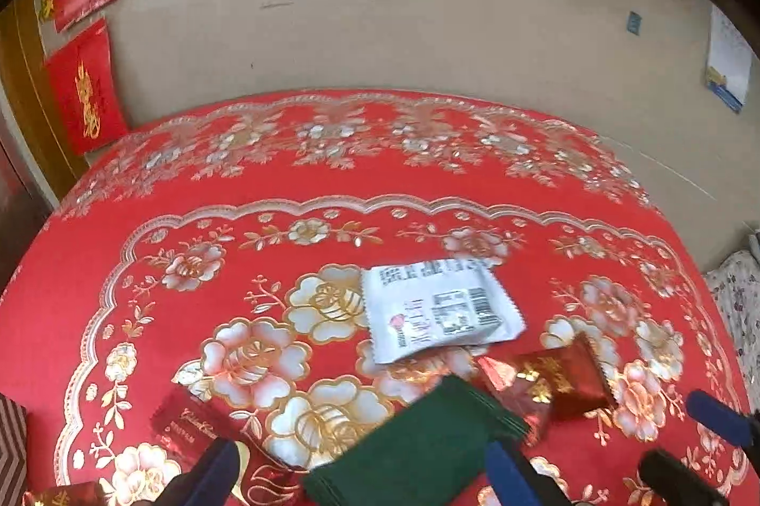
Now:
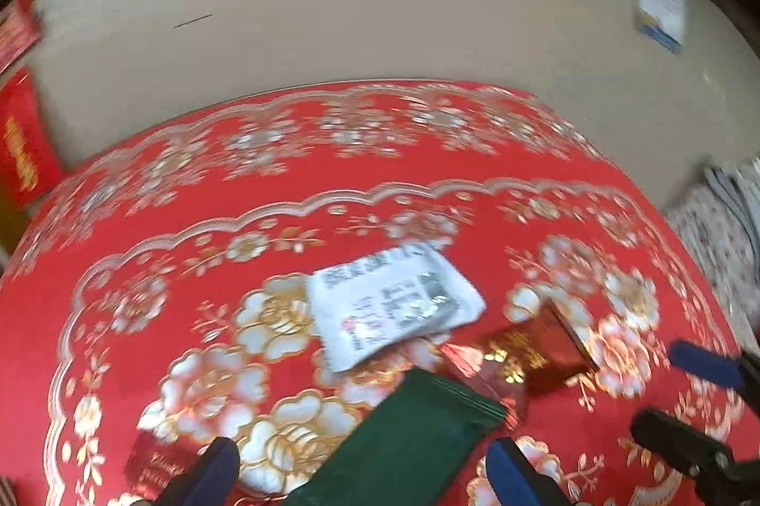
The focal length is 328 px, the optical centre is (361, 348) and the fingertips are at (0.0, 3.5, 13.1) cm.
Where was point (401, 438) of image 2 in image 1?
[430, 434]
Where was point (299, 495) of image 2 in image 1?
[320, 473]
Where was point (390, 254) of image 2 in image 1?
[445, 264]
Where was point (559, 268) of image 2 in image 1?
[597, 306]
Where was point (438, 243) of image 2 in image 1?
[490, 262]
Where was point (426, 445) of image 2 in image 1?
[452, 445]
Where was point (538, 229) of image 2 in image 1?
[583, 266]
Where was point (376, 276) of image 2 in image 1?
[429, 281]
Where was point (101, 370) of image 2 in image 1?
[144, 321]
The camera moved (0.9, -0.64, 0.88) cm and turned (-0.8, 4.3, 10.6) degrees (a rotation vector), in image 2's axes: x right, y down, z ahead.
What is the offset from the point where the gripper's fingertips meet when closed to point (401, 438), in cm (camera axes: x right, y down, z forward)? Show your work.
Match in image 1: (430, 434)
Lens distortion: small
Without the rotation = (430, 434) rotated by (0.8, -4.3, -10.6) degrees = (418, 416)
Shift in y = 416 - 438 = -22 px
Pixels from centre = 416 - 348 = 68 px
Depth = (focal length × move down - pixels from centre × move ahead) / shift = (328 × (-0.64) - 68 × 0.88) / (-22) = (-209.92 - 59.84) / (-22) = -269.76 / (-22) = 12.3 cm
Right of the camera ≈ 1.6 cm
Down from the camera ≈ 3.5 cm
From the fingertips = (right, down, depth) - fingertips = (1.6, 3.5, 12.3) - (0.0, 3.5, 13.1) = (1.6, 0.0, -0.8) cm
Would the fingertips close on that exact spot? yes
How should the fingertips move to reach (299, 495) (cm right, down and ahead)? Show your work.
Match in image 1: (320, 473)
Lens distortion: too large to triangulate
Estimated depth ≈ 11.8 cm
Right of the camera ≈ -2.4 cm
Down from the camera ≈ 5.8 cm
From the fingertips = (right, down, depth) - fingertips = (-2.4, 5.8, 11.8) - (0.0, 3.5, 13.1) = (-2.4, 2.3, -1.3) cm
Would the fingertips close on that exact spot? no
